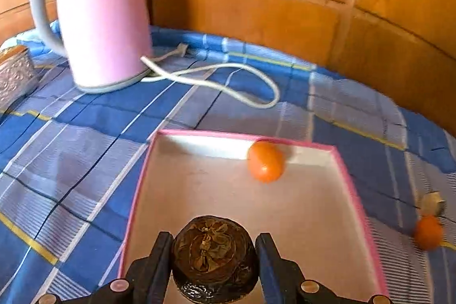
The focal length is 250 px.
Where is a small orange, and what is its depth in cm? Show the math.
Position in the image: (266, 161)
Edges: (246, 157), (285, 167)
Apparent span = √((285 - 246)² + (167 - 157)²) = 40 px
Physical span ≈ 3.9 cm
Depth = focal length · physical span / apparent span = 250 · 3.9 / 40 = 24.4 cm
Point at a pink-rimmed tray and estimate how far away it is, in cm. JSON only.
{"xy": [322, 188], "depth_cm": 24.0}
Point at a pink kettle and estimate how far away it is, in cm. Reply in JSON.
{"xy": [99, 14], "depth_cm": 26.4}
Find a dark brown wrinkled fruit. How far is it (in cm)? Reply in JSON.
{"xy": [214, 266], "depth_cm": 10.0}
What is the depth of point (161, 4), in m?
0.415
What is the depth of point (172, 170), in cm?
23.8
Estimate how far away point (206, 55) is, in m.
0.459
